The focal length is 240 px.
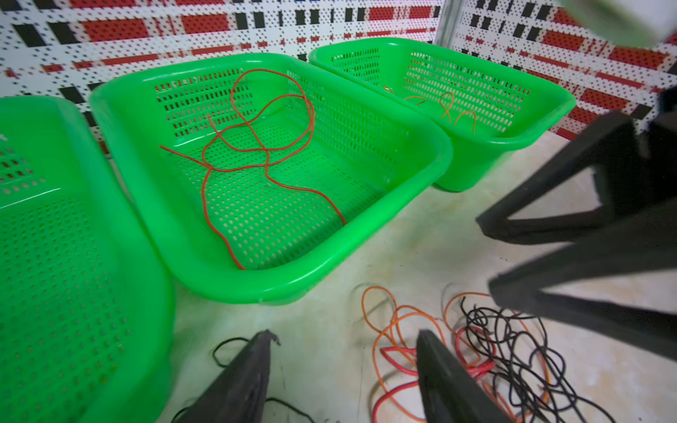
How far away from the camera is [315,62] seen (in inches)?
15.13

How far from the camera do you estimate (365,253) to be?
0.853ft

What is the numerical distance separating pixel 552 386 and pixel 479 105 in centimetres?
41.4

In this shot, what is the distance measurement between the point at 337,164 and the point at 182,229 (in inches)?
9.31

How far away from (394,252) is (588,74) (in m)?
0.537

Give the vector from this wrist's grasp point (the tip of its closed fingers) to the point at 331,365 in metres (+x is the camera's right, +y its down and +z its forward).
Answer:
(-0.008, 0.065, 0.095)

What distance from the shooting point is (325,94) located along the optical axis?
347mm

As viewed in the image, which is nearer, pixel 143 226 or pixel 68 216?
pixel 143 226

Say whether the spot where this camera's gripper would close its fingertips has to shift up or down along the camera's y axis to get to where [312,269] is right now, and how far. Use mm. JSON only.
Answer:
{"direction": "up", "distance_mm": 18}

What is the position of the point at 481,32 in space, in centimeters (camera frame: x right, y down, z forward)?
(33.1, -39.8, 57.2)

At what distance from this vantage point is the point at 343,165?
1.162ft

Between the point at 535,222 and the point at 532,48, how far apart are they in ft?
1.860

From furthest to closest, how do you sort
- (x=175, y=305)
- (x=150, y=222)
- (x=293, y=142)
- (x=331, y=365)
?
(x=293, y=142) > (x=331, y=365) > (x=150, y=222) > (x=175, y=305)

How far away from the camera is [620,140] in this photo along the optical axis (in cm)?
11.1

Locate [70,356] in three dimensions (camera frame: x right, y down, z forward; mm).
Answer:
(-208, 105, 181)

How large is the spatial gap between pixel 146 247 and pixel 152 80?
292 millimetres

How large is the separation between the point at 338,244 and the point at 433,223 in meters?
0.186

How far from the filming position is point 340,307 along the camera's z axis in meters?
0.220

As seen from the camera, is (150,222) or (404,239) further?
(404,239)

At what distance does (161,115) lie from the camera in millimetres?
337

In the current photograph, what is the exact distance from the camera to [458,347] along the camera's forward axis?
20.1cm

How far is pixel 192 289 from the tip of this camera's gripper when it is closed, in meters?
0.087

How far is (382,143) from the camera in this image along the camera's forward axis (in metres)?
0.306

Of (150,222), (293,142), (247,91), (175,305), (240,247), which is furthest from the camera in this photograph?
(247,91)

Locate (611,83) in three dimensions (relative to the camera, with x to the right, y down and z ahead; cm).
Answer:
(49.0, -21.5, 43.4)

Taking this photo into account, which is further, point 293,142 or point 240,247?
point 293,142

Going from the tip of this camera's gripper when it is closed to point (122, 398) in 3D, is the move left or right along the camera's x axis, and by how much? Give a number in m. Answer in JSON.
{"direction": "left", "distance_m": 0.087}
